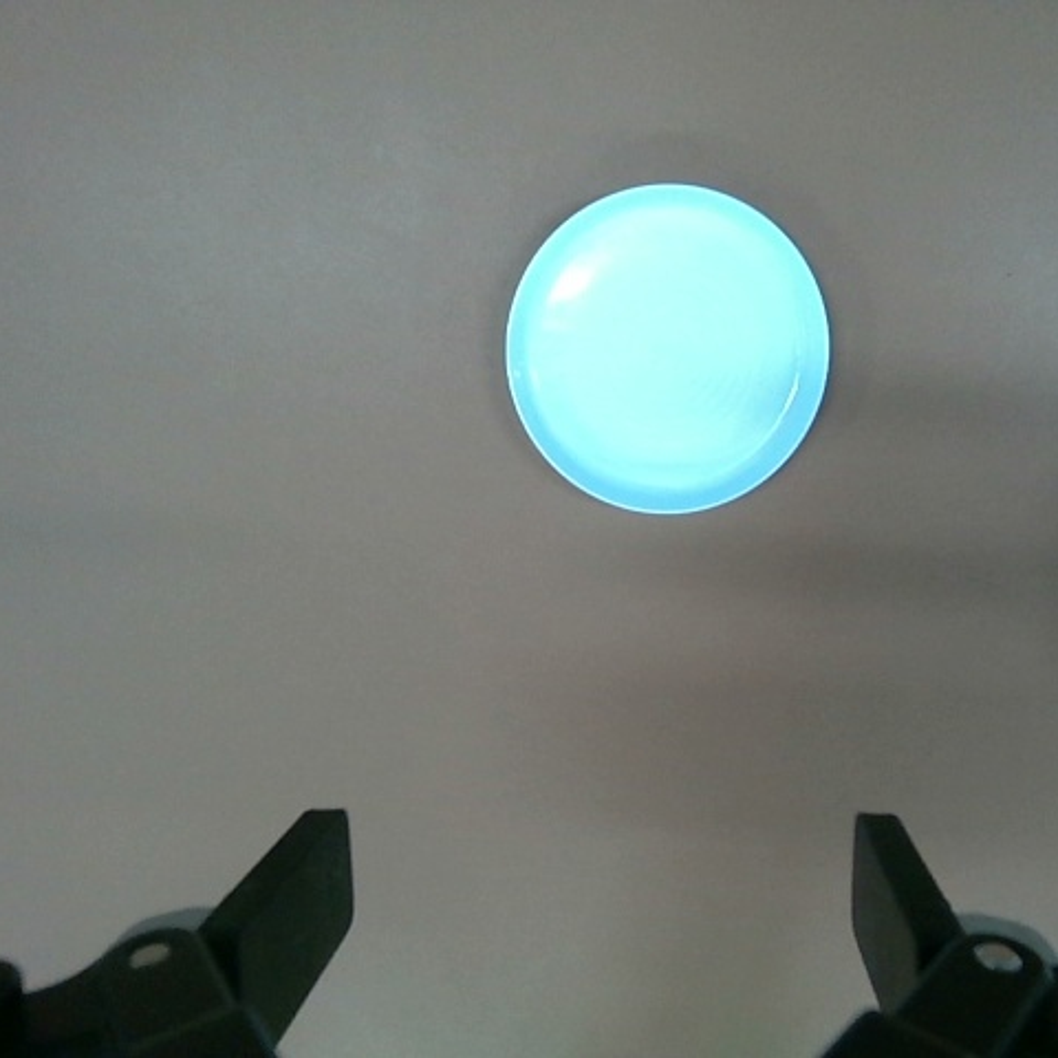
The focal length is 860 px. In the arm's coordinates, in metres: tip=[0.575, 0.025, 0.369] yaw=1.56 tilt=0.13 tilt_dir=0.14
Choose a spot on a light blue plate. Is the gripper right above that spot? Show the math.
Light blue plate: pixel (671, 325)
Going straight down, the gripper lands at: (626, 508)
Offset right in the image ≈ 0.029 m
Offset up in the image ≈ 0.109 m
Image right, in the arm's axes = (cos(yaw), sin(yaw)) = (cos(1.56), sin(1.56)) = (0.011, 1.000)
Image up, in the arm's axes = (-sin(yaw), cos(yaw)) = (-1.000, 0.011)
Move = offset right × image right + offset up × image up = 0.029 × (0.011, 1.000) + 0.109 × (-1.000, 0.011) = (-0.109, 0.030) m
New position = tip + move = (0.575, 0.025) + (-0.109, 0.030) = (0.466, 0.055) m
Distance to move = √((-0.109)² + 0.030²) = 0.113 m
Lined up (within 0.02 m)? 0.113 ≥ 0.02, so no
